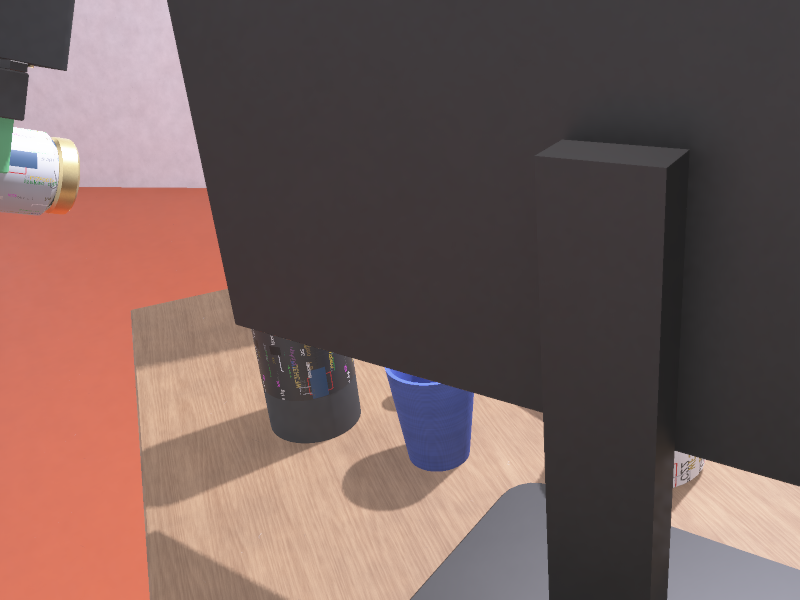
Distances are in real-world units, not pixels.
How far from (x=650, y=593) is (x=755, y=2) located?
0.269 meters

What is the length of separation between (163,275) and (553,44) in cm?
325.1

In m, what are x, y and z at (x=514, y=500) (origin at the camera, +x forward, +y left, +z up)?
(0.557, -0.077, -0.135)

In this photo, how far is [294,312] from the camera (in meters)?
0.517

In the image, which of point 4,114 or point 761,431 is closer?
point 761,431

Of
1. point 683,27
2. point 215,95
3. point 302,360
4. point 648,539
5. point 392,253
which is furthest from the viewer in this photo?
point 302,360

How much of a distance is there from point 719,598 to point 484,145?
0.948 feet

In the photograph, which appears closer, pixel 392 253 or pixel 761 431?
pixel 761 431

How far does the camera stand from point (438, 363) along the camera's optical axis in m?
0.460

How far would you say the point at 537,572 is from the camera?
49.7cm

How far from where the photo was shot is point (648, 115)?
0.332 meters

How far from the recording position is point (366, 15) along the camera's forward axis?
393mm

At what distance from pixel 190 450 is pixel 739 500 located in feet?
1.350

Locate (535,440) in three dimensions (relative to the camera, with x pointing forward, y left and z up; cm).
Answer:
(63.2, -10.3, -10.7)

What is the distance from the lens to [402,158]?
1.364 ft

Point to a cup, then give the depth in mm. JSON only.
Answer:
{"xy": [432, 420], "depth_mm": 583}

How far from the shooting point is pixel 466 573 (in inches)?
19.76

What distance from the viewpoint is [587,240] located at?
13.43 inches
